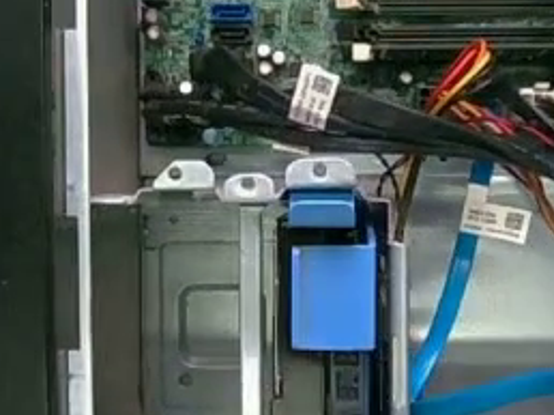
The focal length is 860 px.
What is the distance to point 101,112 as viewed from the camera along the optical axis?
30.0cm

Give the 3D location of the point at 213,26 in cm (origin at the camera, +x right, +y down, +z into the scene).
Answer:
(-2.5, -7.4, 35.0)

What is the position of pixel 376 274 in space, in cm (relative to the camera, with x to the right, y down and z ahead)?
(2.6, 1.7, 21.6)

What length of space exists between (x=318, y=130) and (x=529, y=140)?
0.245ft

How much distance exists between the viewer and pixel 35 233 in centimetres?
20.0

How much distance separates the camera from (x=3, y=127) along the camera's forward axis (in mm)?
200

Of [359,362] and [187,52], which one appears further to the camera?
[187,52]

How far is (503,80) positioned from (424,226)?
80 millimetres

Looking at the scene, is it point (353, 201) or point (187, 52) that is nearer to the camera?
point (353, 201)

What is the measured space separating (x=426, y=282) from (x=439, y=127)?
0.342 ft

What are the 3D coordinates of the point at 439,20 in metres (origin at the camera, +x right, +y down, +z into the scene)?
(0.065, -0.075, 0.339)

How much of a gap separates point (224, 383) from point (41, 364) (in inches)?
6.92

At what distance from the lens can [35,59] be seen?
0.200 meters

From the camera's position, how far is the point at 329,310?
8.36 inches

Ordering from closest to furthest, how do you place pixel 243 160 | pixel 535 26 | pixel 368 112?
pixel 368 112, pixel 535 26, pixel 243 160

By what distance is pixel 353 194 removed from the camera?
8.32 inches

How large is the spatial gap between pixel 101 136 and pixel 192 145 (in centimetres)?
6.4

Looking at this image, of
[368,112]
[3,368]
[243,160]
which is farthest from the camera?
[243,160]

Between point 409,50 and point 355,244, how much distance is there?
14.0cm

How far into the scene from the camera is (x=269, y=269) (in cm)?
22.1

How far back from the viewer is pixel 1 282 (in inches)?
7.92

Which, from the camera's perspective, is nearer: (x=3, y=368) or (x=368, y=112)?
(x=3, y=368)

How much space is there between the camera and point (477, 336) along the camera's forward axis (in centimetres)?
36.6
